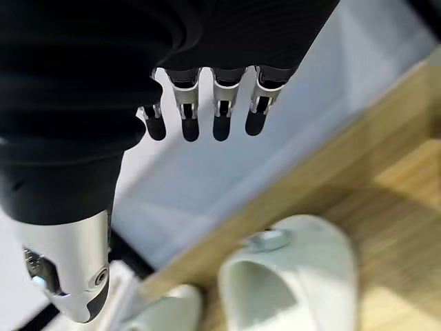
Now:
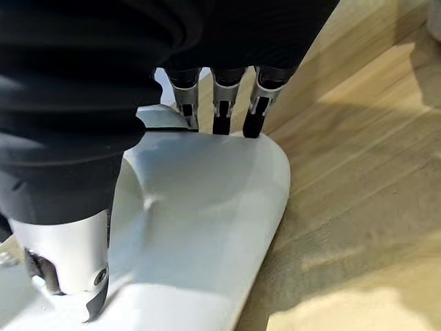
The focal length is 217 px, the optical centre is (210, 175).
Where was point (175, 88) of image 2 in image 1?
on the gripper
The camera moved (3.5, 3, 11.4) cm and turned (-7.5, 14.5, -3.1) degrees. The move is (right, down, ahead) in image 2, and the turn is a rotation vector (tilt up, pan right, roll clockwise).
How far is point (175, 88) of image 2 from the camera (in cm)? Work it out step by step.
Match in image 1: it moves with the camera, so can't triangulate
Depth by eye: about 12.9 cm
